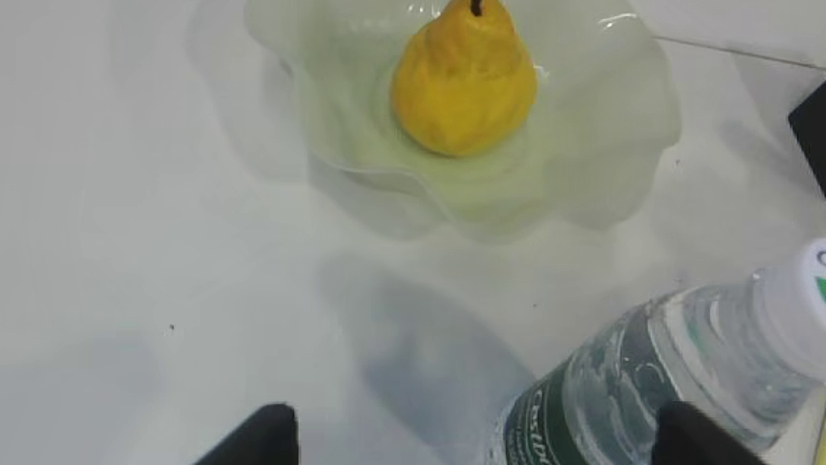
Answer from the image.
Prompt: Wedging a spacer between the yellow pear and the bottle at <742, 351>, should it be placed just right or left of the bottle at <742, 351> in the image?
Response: Left

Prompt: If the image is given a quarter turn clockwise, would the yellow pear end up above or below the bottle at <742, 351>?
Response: Above

